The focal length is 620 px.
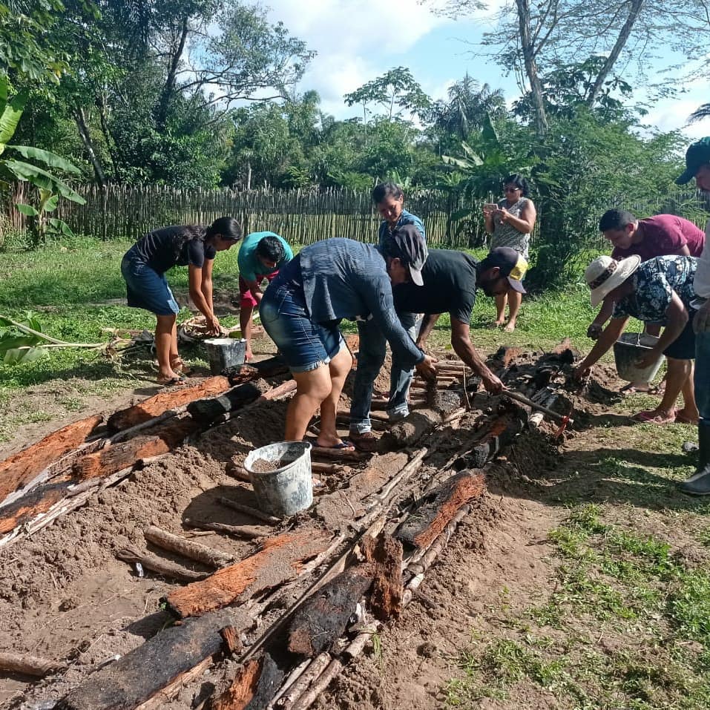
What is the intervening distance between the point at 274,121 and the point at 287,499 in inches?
1170

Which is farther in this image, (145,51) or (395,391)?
(145,51)

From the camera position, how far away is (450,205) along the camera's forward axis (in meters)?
16.7

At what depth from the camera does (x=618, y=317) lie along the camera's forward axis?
5.21 meters

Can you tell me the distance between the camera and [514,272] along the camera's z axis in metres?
7.37

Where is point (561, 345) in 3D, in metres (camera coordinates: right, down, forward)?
(2.44, -0.11, 7.34)

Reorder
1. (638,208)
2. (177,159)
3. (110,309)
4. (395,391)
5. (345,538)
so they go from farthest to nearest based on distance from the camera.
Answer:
(177,159), (638,208), (110,309), (395,391), (345,538)

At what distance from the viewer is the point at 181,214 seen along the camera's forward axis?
1712 centimetres

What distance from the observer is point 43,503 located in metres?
3.58

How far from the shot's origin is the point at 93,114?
2181cm

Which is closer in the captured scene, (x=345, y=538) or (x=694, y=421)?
(x=345, y=538)

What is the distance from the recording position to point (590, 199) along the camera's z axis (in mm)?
10750

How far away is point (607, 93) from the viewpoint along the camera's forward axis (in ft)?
45.6

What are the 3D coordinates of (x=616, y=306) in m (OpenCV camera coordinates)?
(2.20, -0.41, 5.25)

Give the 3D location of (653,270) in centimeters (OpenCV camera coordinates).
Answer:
(231, -65, 480)

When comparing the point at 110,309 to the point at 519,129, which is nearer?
the point at 110,309

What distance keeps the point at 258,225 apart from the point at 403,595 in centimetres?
1570

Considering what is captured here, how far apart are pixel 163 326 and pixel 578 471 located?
4.03 metres

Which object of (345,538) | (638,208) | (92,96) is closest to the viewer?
(345,538)

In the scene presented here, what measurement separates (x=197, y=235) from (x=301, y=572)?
13.1ft

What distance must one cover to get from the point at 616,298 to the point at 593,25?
12.5 meters

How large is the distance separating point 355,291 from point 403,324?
121cm

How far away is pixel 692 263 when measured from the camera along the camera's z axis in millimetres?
4969
